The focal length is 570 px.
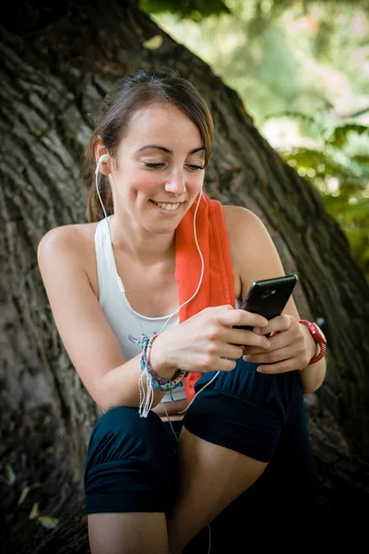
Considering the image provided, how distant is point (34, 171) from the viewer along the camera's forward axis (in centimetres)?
246

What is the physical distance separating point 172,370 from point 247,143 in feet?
4.40

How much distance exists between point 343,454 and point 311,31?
21.2 feet

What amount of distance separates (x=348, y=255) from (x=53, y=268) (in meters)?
1.42

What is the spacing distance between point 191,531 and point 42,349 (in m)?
1.19

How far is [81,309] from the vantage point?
1.77 metres

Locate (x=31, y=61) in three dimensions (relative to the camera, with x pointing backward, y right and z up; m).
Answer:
(-2.50, -0.67, 0.95)

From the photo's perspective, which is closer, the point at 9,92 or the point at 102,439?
the point at 102,439

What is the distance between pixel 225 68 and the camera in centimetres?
799

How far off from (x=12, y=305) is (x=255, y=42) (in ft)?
19.7

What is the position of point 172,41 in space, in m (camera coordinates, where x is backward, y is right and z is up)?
(-2.61, -0.06, 1.08)

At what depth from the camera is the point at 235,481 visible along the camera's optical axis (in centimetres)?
155

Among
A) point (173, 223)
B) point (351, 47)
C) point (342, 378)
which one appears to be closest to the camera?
point (173, 223)

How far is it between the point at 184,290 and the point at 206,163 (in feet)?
1.34

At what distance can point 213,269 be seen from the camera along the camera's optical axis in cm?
188

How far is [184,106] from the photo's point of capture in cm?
170

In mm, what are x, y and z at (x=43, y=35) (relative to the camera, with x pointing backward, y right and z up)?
(-2520, -625, 1072)

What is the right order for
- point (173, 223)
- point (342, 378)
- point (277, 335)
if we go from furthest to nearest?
point (342, 378), point (173, 223), point (277, 335)

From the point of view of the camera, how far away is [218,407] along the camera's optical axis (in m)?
1.52

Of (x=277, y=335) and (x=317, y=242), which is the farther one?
(x=317, y=242)

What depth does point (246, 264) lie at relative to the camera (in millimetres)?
1913

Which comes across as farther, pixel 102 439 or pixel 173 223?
pixel 173 223

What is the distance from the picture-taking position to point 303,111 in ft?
29.0
